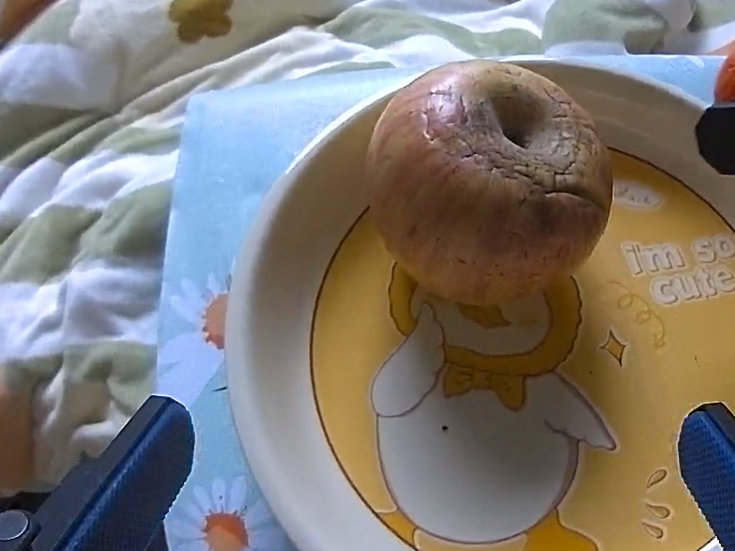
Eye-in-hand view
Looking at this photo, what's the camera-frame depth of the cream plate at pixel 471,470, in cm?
Approximately 15.9 centimeters
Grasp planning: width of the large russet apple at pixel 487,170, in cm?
Approximately 6.7 centimeters
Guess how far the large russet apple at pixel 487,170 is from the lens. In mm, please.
Approximately 138 millimeters
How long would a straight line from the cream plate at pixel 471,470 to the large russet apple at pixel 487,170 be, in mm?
Approximately 87 millimeters
